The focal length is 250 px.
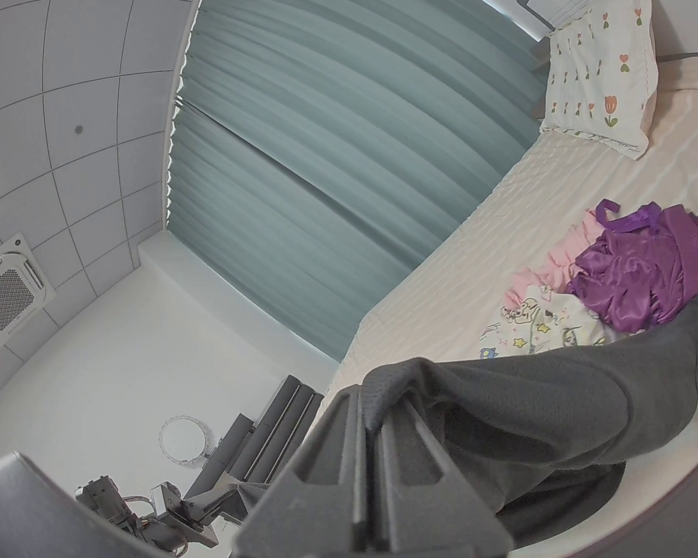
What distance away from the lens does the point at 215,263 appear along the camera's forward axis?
9.314 feet

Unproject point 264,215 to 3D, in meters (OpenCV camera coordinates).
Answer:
(-0.748, -0.549, 2.135)

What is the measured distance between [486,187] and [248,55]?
187.1 centimetres

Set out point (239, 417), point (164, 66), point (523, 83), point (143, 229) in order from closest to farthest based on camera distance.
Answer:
point (523, 83) → point (164, 66) → point (239, 417) → point (143, 229)

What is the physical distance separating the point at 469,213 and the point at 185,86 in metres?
2.543

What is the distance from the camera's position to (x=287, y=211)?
202.0cm

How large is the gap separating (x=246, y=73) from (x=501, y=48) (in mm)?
1671

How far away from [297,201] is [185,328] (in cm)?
209.8

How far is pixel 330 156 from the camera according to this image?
160.2 cm

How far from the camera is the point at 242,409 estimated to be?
2.512 metres

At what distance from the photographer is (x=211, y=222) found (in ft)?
8.081

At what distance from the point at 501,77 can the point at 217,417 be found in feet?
11.949

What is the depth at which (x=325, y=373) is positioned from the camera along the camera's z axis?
2907 mm

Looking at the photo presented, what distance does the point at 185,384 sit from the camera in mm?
2378

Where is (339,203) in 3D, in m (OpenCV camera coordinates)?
(-0.069, -0.547, 1.799)

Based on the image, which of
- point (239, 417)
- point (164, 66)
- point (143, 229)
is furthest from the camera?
point (143, 229)

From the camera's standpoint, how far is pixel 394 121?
1.323m

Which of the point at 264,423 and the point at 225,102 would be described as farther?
the point at 264,423

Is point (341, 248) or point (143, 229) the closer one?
point (341, 248)

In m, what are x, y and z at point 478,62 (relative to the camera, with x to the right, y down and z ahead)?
(0.689, -1.150, 0.963)

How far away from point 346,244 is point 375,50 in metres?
1.369

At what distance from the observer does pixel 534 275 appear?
391 mm
